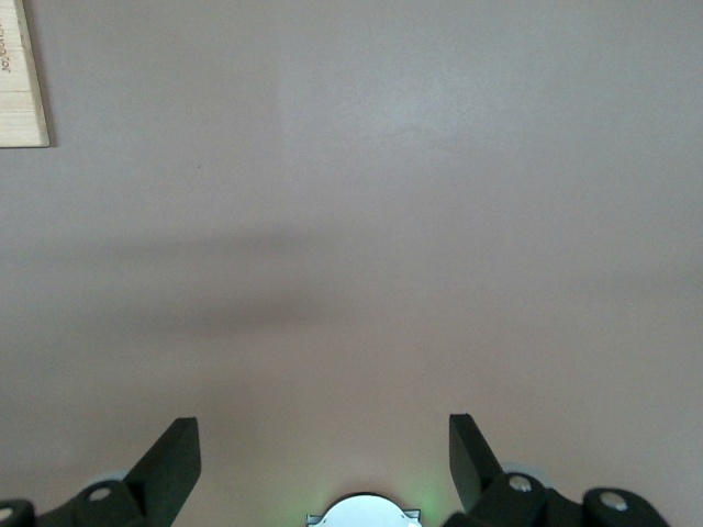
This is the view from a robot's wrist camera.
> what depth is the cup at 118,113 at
I can't tell, because I don't see any cup.
